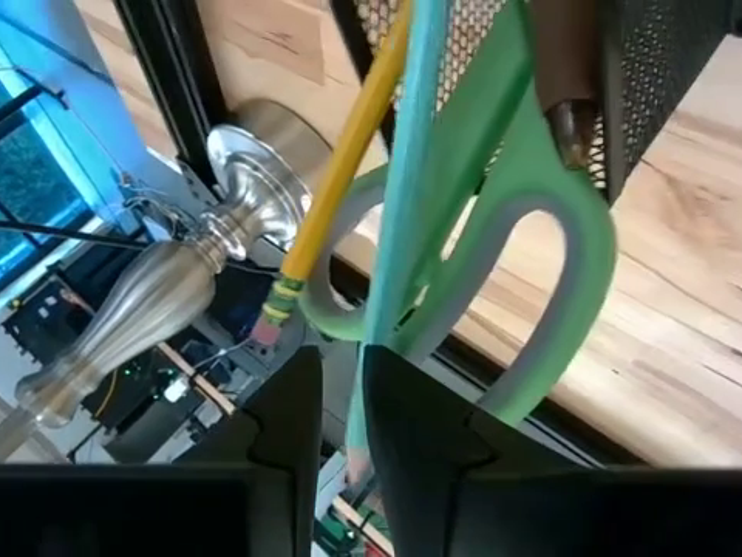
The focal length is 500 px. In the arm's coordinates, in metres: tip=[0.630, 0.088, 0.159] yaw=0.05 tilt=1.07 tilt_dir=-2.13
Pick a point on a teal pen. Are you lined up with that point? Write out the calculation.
Teal pen: at (385, 294)
Spot straight below the gripper: (394, 322)
Error right in the picture ≈ -0.005 m
Error up in the picture ≈ 0.004 m
Picture right, in the arm's axes = (cos(yaw), sin(yaw)) = (cos(0.05), sin(0.05)) = (0.999, 0.050)
Picture up, in the arm's axes = (-sin(yaw), cos(yaw)) = (-0.050, 0.999)
Move = error right × picture right + error up × picture up = -0.005 × (0.999, 0.050) + 0.004 × (-0.050, 0.999) = (-0.005, 0.004) m
Goal = tip + move = (0.630, 0.088) + (-0.005, 0.004) = (0.625, 0.092) m
Length of the move = √((-0.005)² + 0.004²) = 0.006 m
Lined up (within 0.02 m)? 0.006 < 0.02, so yes
